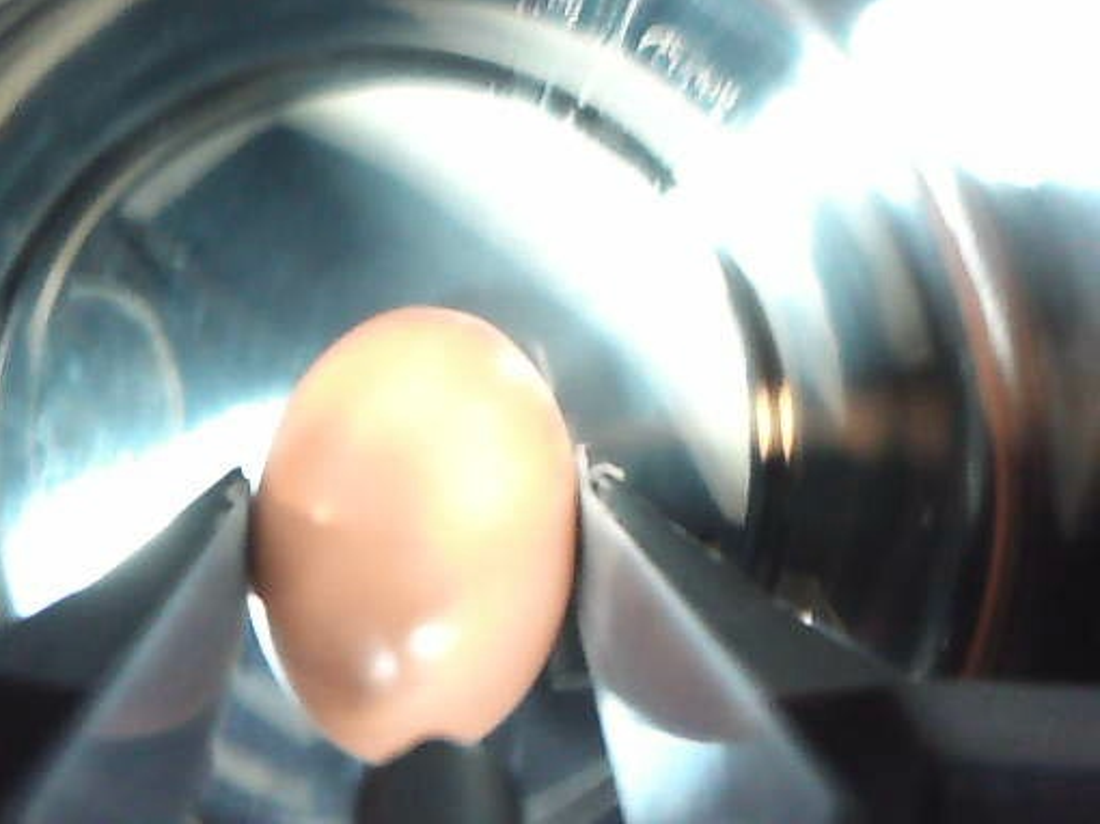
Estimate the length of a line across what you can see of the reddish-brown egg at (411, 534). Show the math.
Physical size ≈ 3.9 cm
Edge pixels: (255, 534), (574, 534)
Size in pixels = 574 - 255 = 319 px
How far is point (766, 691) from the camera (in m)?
0.080
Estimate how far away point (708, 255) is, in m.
0.165
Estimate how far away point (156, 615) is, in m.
0.090
